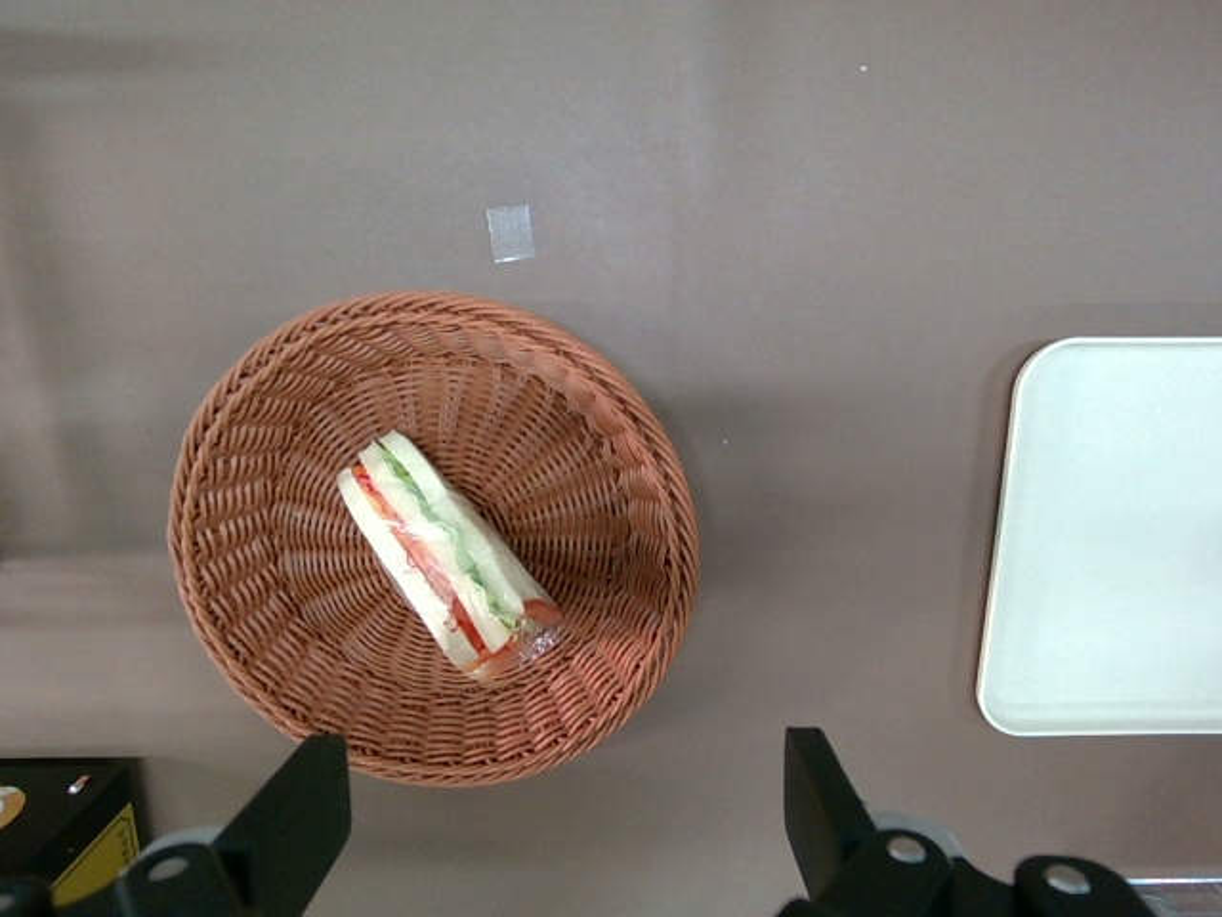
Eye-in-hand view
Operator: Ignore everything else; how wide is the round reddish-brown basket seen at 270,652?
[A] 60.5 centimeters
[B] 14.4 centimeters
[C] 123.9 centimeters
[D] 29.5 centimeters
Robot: D
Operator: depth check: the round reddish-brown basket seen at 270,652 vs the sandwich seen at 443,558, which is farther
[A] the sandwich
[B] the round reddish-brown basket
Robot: B
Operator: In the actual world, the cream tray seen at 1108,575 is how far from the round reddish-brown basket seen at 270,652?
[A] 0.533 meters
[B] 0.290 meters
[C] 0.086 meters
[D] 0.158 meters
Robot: A
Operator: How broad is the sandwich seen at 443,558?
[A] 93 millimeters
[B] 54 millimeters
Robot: B
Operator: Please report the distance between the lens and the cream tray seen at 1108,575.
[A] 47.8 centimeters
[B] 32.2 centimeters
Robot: A
